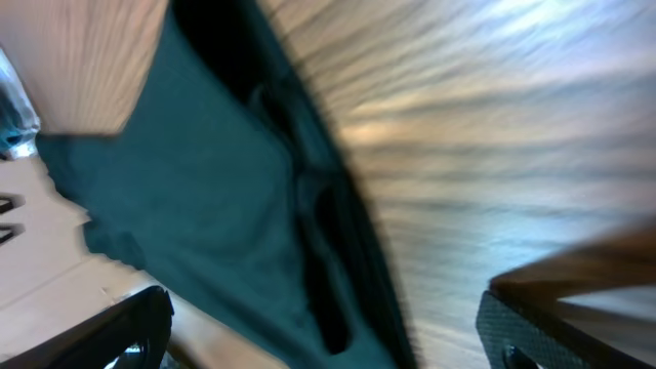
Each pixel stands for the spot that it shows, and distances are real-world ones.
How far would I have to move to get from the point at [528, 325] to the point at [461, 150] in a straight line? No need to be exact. I'd say 42 mm.
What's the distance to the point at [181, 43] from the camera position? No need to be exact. Its depth is about 146 mm.
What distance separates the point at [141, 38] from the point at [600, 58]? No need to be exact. roughly 202 mm
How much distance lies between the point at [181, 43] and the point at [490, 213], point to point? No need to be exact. Best guess: 140 mm.
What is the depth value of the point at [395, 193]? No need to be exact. Its depth is about 103 mm.
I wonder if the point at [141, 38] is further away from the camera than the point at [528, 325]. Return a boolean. true
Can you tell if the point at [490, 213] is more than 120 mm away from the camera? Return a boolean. false
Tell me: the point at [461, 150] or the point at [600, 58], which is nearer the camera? the point at [600, 58]
